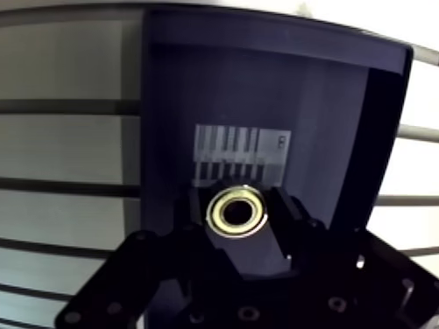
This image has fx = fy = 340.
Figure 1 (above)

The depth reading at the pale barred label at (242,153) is 18 cm.
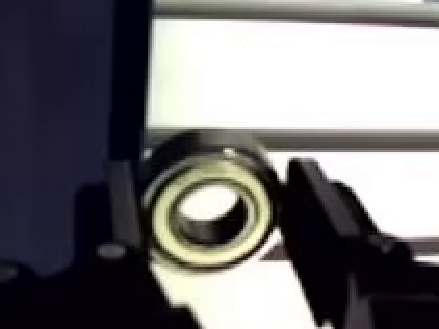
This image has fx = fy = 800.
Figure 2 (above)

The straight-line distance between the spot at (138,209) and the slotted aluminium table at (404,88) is 17 cm.
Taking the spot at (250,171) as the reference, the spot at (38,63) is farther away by 8 cm.
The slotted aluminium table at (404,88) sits 29 cm from the camera.
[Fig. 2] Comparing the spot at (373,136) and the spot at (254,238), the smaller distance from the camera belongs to the spot at (254,238).
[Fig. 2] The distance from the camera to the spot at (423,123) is 30 cm.
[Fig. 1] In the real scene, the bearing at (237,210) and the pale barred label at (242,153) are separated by 3 cm, point to point.
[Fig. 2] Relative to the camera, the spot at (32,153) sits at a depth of 27 cm.
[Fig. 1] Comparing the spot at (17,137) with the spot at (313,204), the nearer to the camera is the spot at (17,137).
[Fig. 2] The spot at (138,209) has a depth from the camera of 15 cm.
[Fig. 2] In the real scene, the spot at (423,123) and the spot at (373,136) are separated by 2 cm, point to point.
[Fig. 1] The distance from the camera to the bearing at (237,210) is 18 cm.
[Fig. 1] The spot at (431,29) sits 16 cm from the camera.
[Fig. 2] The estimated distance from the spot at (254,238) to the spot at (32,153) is 12 cm.
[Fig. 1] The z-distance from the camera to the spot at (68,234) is 20 cm.
